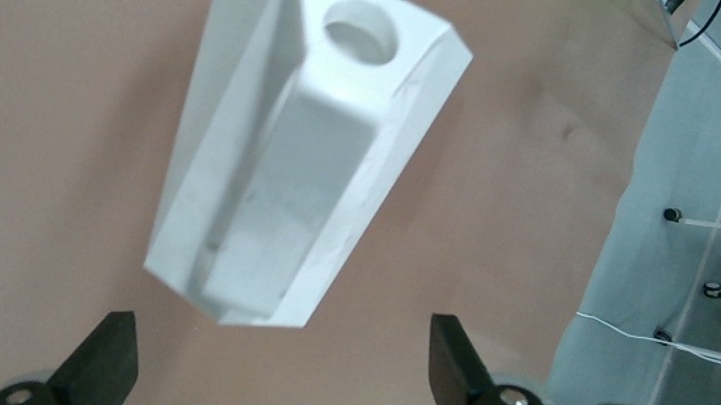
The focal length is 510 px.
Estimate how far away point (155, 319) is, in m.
0.515
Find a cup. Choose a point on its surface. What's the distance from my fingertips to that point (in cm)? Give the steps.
Where the fingertips would meet: pixel (282, 345), depth: about 16.4 cm
Cup: pixel (299, 135), depth: about 16.8 cm
Forward = object depth - fingertip depth = 16.8 - 16.4 = 0.4 cm
Right of the fingertips: about 0.5 cm
Down from the fingertips: about -6.8 cm
Total distance = sqrt(forward^2 + right^2 + down^2) = sqrt(0.4^2 + 0.5^2 + (-6.8)^2) = 6.8 cm
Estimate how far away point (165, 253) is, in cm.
20.1
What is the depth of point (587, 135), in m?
0.750
